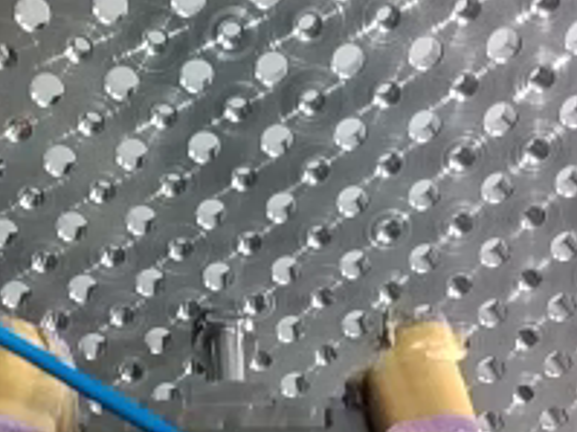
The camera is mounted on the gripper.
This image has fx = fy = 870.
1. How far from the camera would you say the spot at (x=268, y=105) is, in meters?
0.233
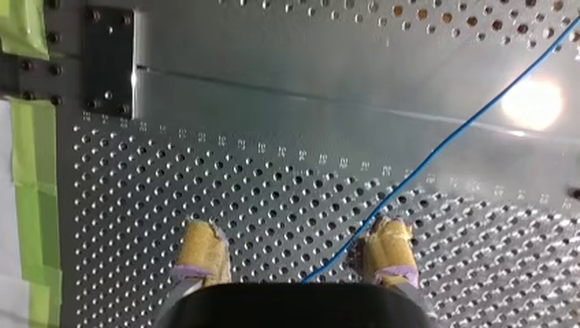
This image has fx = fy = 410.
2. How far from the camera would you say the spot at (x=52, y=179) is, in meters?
0.440
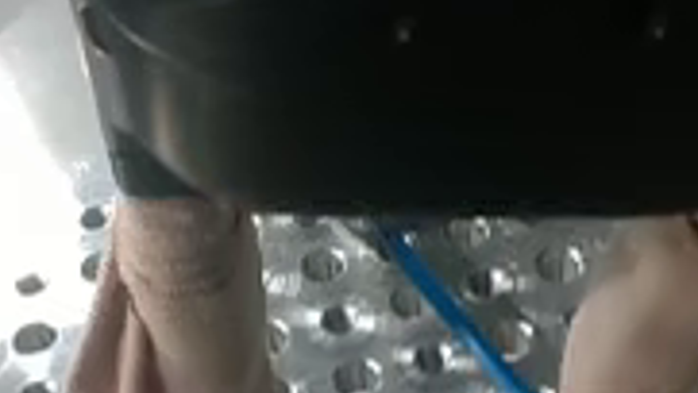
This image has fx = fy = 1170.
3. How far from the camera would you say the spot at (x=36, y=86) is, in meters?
0.276
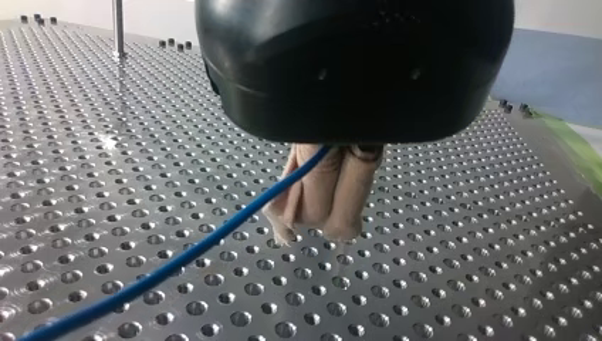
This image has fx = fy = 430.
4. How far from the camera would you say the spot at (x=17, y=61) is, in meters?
0.491
